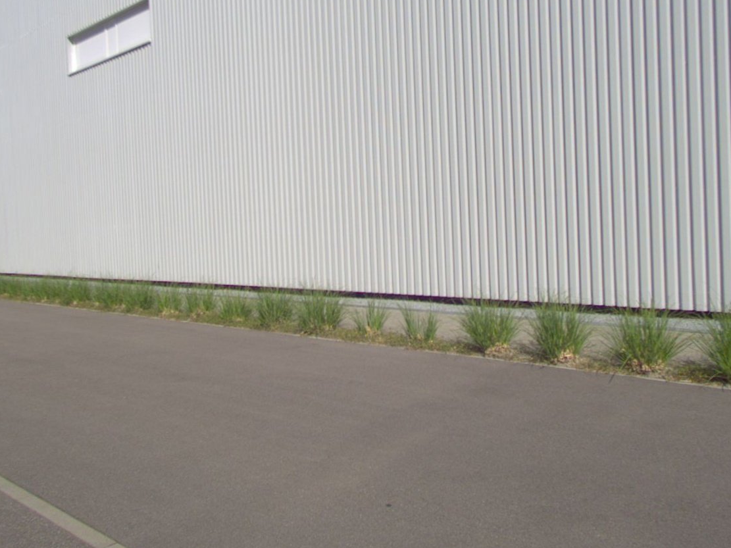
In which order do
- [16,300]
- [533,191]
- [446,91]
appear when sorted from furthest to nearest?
[16,300] → [446,91] → [533,191]

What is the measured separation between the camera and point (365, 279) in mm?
10966

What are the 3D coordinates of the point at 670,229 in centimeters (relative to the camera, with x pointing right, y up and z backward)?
(358, 52, -781)

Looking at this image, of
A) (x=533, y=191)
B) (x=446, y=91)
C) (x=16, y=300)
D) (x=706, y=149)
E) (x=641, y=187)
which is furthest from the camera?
(x=16, y=300)

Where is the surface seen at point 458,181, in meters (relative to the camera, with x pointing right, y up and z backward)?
(1.37, 1.32, -9.62)

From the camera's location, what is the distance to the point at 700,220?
7.58m

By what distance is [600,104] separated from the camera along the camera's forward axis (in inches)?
324

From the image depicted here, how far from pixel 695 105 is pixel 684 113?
13 cm

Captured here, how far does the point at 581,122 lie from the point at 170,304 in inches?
268

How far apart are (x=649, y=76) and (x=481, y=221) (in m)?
2.82

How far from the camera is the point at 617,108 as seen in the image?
317 inches

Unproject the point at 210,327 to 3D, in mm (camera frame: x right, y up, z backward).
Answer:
(-2248, -754, -9523)

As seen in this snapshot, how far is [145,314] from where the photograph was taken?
436 inches

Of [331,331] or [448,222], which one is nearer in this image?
[331,331]

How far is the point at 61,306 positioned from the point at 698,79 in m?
11.6

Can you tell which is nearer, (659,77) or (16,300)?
(659,77)

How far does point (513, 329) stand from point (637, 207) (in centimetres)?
261

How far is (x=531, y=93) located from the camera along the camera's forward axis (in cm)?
874

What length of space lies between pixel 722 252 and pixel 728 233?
0.21 metres

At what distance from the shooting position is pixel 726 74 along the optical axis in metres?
7.23

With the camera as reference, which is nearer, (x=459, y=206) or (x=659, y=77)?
(x=659, y=77)

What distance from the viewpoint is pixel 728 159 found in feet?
24.2

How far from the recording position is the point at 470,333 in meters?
7.73
